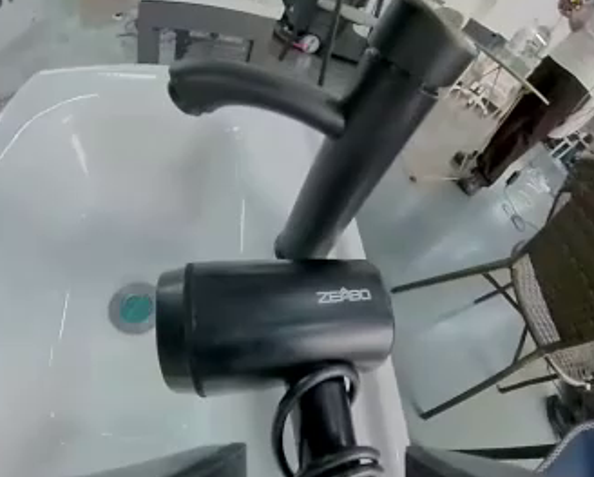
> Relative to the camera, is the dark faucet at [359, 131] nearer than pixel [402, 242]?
yes
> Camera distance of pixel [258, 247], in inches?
9.2 in
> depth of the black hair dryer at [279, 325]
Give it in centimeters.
11.9 cm
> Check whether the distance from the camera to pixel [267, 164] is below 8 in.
no
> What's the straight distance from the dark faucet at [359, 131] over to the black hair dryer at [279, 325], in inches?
3.9 in
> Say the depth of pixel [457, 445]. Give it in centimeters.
62.7 cm
